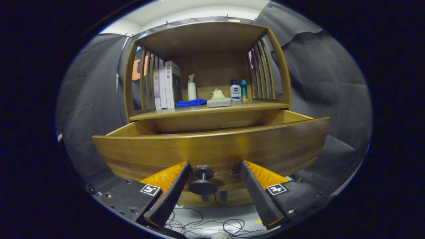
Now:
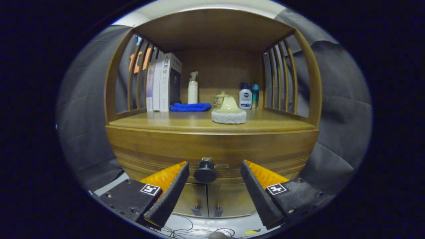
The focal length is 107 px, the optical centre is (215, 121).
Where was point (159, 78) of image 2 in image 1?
[164, 82]
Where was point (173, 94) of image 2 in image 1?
[176, 94]
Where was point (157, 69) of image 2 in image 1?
[161, 75]
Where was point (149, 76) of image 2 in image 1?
[155, 81]
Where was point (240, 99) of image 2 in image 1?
[231, 93]
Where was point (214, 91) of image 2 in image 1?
[210, 89]
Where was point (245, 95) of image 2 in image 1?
[235, 89]
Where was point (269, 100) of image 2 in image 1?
[255, 91]
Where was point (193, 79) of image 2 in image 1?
[191, 80]
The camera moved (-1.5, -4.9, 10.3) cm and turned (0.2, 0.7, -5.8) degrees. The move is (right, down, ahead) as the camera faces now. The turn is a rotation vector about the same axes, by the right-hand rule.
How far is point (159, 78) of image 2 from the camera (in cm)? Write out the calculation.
Match in image 1: (164, 82)
Lens distortion: too large to triangulate
Depth by eye ≈ 33.2 cm
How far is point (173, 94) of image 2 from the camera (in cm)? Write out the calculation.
Match in image 1: (176, 94)
Lens distortion: too large to triangulate
Depth by eye ≈ 40.4 cm
